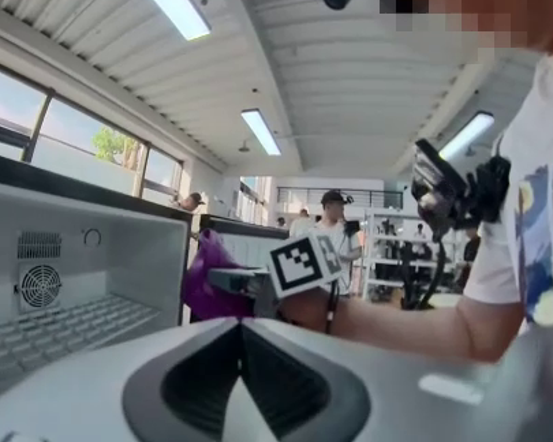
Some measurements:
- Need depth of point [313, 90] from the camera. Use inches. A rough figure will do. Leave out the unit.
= 80
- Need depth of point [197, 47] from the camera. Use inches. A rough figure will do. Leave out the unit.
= 55
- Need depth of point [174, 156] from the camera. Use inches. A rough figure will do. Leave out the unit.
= 131
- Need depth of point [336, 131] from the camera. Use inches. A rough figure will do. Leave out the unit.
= 112
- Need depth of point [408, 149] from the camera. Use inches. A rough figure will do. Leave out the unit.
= 115
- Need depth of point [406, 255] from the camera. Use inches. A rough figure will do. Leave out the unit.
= 126
